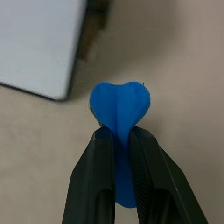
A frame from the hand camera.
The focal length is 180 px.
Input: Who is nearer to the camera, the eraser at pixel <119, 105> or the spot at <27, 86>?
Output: The eraser at pixel <119, 105>
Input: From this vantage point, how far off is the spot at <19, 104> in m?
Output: 0.155 m
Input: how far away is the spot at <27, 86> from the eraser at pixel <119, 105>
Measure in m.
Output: 0.100 m
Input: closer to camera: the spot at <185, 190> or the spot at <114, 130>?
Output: The spot at <185, 190>
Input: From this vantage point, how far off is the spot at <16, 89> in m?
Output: 0.159 m
